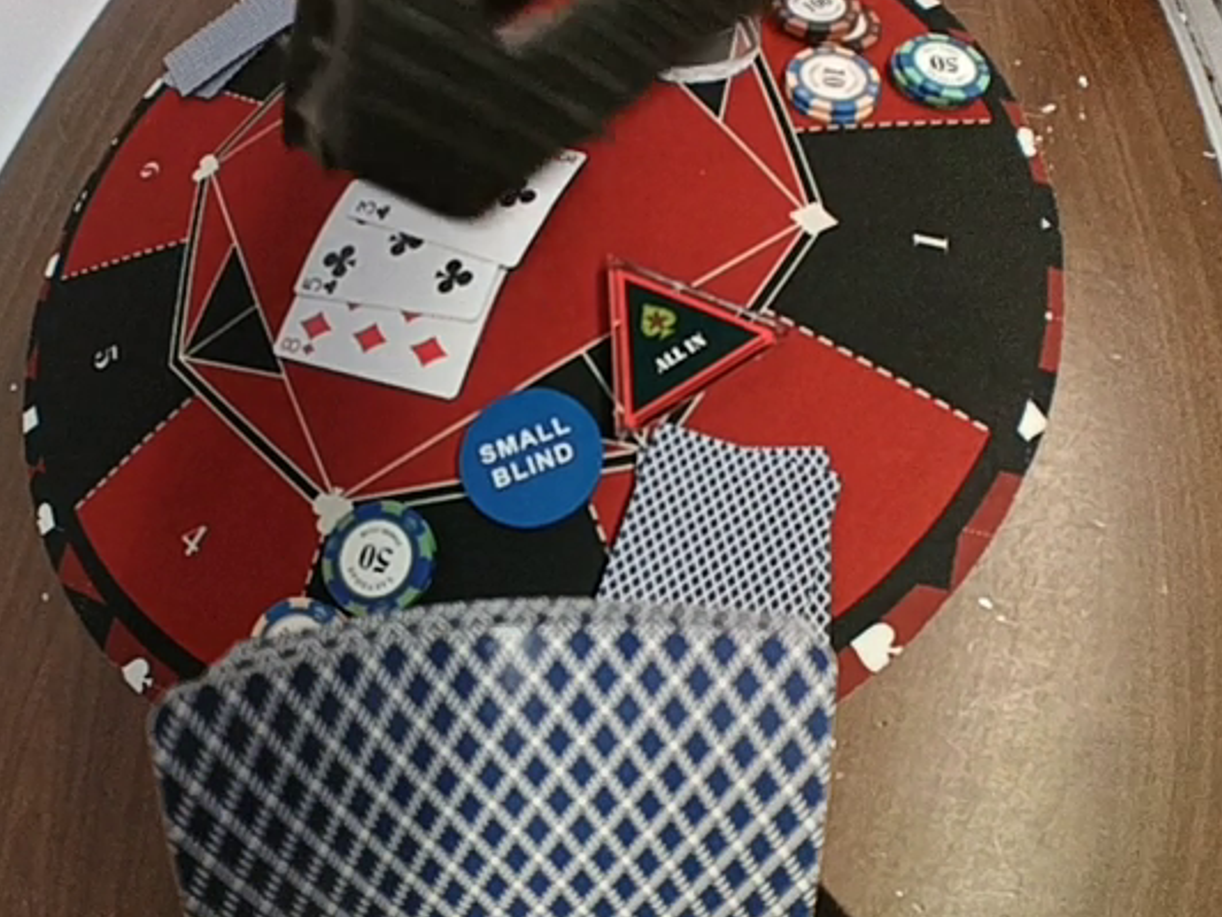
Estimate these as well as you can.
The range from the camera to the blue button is 10.1 inches.
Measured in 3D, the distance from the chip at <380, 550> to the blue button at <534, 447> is 2.4 inches.
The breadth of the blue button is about 1.9 inches.
